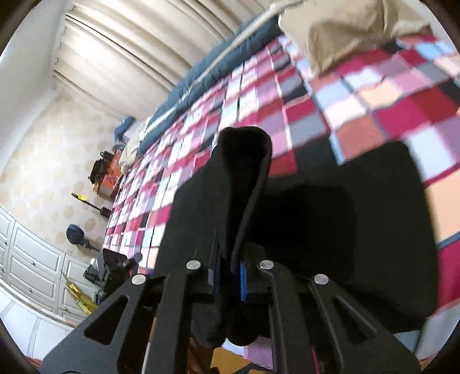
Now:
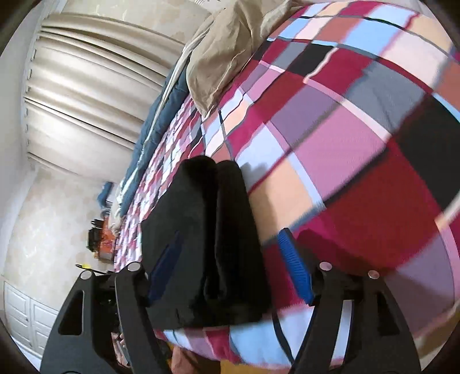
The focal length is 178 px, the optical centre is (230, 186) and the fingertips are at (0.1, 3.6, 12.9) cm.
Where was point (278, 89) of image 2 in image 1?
[435, 98]
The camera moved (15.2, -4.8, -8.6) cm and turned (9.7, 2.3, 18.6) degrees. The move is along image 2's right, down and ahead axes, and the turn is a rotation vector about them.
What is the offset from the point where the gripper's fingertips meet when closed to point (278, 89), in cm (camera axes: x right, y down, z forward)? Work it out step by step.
Same point in image 1: (435, 98)
Lens distortion: too large to triangulate
Estimated depth: about 20.4 cm
Right of the camera: about 6.4 cm
Down from the camera: about -12.9 cm
Offset = (right, down, depth) - fingertips = (6.4, -12.9, 20.4) - (0.1, 3.6, 12.9) = (6.3, -16.5, 7.5) cm
If I closed now, would that point be between the fingertips? no
